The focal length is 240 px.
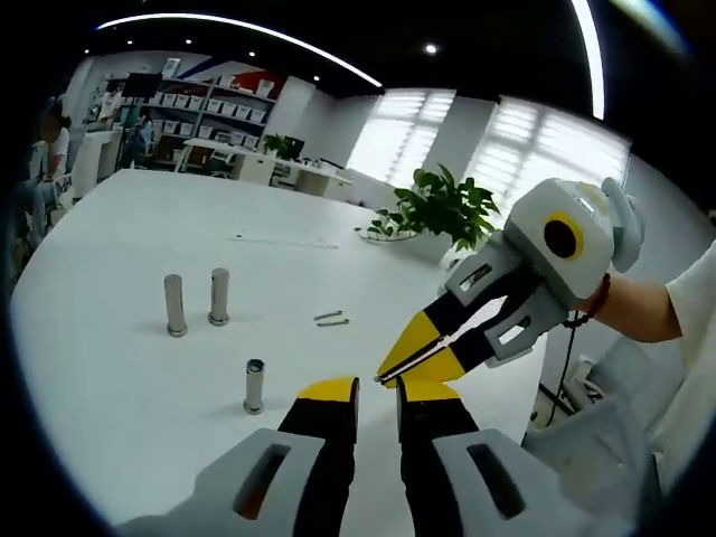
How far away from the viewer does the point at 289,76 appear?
3605 mm

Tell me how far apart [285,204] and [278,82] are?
5.046 metres

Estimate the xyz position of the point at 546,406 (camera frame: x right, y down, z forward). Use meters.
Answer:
(1.586, 1.231, 1.472)

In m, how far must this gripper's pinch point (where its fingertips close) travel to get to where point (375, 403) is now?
0.141

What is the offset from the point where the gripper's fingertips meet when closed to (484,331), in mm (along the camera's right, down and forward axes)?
(64, -23, 14)

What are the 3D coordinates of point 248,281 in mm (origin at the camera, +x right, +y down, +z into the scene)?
(-189, 14, 324)

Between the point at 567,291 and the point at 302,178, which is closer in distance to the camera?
the point at 567,291

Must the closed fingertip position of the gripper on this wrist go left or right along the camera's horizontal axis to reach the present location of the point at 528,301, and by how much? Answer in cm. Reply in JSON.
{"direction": "right", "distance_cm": 9.8}

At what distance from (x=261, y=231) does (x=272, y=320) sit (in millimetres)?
304

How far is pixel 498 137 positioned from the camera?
219.4 cm

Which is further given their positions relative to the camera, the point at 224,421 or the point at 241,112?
the point at 241,112

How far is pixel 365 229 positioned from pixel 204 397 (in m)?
0.804

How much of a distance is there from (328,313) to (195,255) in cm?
24.4

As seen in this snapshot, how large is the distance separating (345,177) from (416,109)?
1784mm

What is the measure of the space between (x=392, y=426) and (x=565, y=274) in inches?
8.25

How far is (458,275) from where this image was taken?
0.148m

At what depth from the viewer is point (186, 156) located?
269.4 cm

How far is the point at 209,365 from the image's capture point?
0.177 meters

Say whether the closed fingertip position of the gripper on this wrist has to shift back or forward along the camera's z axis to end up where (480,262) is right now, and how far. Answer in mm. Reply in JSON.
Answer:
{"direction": "forward", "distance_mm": 33}

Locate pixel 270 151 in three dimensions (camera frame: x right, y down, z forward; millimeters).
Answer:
(-1457, -1705, 2803)

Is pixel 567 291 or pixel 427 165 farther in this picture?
pixel 427 165

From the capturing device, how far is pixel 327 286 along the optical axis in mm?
411

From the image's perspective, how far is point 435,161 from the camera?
2.745m

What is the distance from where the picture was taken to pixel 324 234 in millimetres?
658

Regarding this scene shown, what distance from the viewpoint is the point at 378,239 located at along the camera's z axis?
2.752ft

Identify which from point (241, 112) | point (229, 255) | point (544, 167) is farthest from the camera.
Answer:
point (241, 112)

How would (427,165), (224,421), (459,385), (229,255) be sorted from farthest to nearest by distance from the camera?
1. (427,165)
2. (229,255)
3. (459,385)
4. (224,421)
